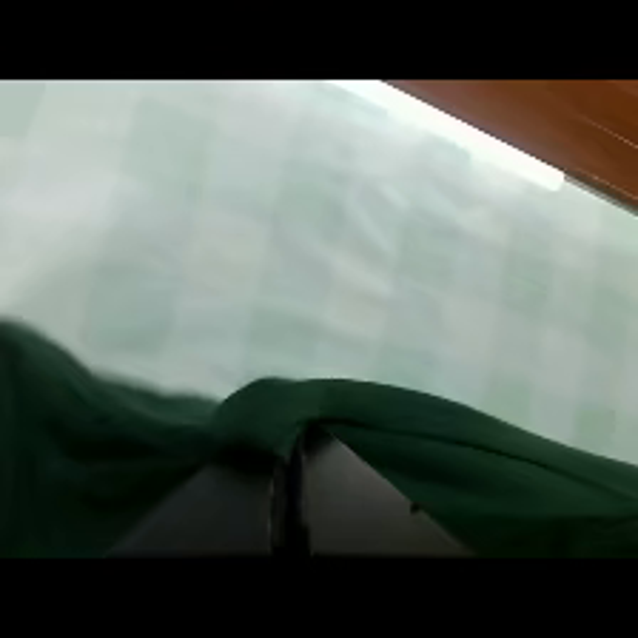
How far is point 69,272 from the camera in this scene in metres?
0.294

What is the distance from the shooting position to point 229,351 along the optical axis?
327mm

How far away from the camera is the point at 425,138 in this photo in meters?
0.388

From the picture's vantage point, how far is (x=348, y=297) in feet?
1.179

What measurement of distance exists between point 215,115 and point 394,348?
6.00 inches

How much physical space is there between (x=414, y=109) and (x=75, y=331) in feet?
0.733

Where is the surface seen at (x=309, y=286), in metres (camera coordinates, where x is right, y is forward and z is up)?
(0.006, 0.349, 0.022)

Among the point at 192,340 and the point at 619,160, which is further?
the point at 619,160

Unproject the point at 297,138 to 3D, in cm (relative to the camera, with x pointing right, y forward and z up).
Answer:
(0.0, 35.0, 9.8)

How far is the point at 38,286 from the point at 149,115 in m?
0.094

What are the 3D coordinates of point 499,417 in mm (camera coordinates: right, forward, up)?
(120, 404, -52)

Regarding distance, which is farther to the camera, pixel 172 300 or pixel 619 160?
pixel 619 160

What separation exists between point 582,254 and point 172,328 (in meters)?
0.278

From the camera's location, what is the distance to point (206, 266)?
0.324 metres

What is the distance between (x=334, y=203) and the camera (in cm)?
35.8

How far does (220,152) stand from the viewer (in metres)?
0.330

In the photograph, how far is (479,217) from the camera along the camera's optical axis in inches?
15.89

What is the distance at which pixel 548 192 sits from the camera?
431 mm

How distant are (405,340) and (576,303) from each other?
0.451 feet

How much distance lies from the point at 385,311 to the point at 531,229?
4.80 inches
